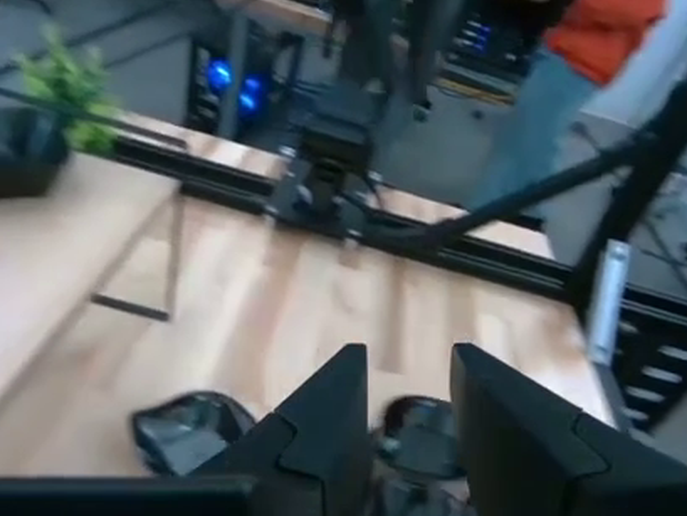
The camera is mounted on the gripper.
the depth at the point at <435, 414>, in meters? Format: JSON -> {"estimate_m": 0.461}
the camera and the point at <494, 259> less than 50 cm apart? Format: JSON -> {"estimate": false}
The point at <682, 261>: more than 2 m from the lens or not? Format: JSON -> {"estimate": true}
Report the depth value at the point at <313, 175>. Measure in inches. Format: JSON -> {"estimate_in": 27.2}
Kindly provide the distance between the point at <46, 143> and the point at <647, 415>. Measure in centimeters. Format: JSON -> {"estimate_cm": 83.9}
